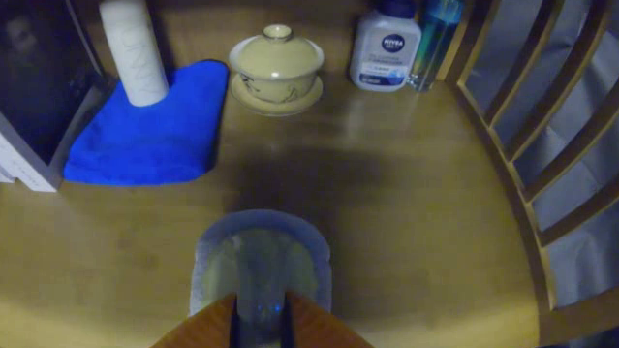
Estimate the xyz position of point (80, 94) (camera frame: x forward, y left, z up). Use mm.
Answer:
(248, 232, 96)

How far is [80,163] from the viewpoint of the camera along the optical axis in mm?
212

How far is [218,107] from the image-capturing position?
0.276 m

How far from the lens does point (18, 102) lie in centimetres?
15.6

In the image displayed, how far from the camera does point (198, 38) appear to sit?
0.270 meters

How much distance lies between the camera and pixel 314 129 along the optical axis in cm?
27.6

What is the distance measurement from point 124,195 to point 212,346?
0.176 metres

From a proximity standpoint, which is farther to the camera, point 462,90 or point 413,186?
point 462,90

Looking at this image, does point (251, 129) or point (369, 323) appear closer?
point (369, 323)

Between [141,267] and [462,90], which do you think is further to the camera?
[462,90]

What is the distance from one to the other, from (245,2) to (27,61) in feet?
0.670

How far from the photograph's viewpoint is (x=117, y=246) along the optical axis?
0.190 m

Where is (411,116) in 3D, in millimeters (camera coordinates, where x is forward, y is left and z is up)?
(300, -104, 65)

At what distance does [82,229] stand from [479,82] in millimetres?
407

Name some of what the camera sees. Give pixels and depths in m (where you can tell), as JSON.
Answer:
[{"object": "slim blue-green bottle", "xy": [434, 38], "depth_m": 0.264}, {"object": "pale lidded cup", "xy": [277, 66], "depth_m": 0.234}, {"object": "wooden countertop", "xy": [411, 206], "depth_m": 0.235}, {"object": "white pump bottle", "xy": [130, 38], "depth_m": 0.213}, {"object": "clear packet", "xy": [261, 275]}, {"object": "blue cloth", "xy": [149, 134], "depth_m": 0.236}]

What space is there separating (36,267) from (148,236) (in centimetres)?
11.1

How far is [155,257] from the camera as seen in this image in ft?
0.624

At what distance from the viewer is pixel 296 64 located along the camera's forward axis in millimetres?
238
